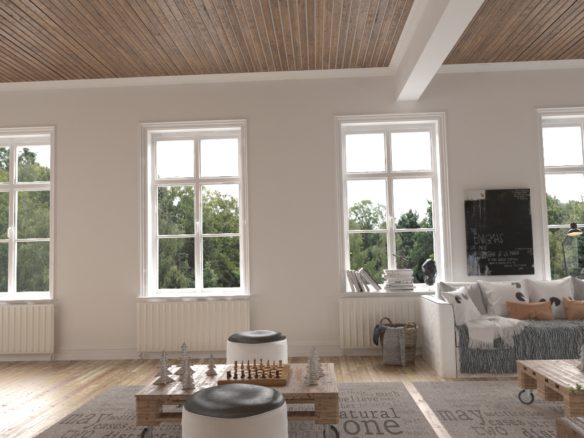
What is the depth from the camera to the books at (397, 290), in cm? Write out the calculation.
Opposite edges: (384, 289), (413, 290)
Physical span parallel to the image plane ≈ 31.9 cm
Apparent span = √((413 − 384)² + (290 − 289)²) = 29 px
Focal length ≈ 510 px
Depth = focal length × physical span ÷ apparent span = 510 × 31.9 ÷ 29 = 561.0 cm
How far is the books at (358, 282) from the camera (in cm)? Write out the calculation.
Opposite edges: (354, 270), (361, 292)
Physical span parallel to the image plane ≈ 24.6 cm
Apparent span = √((361 − 354)² + (292 − 270)²) = 23 px
Depth = focal length × physical span ÷ apparent span = 510 × 24.6 ÷ 23 = 545.5 cm
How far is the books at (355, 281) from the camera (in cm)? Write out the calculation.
Opposite edges: (352, 269), (358, 292)
Physical span parallel to the image plane ≈ 25.0 cm
Apparent span = √((358 − 352)² + (292 − 269)²) = 24 px
Depth = focal length × physical span ÷ apparent span = 510 × 25.0 ÷ 24 = 531.2 cm
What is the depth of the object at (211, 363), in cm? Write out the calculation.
Opposite edges: (211, 353), (213, 375)
Physical span parallel to the image plane ≈ 14.9 cm
Apparent span = √((213 − 211)² + (375 − 353)²) = 22 px
Depth = focal length × physical span ÷ apparent span = 510 × 14.9 ÷ 22 = 345.4 cm
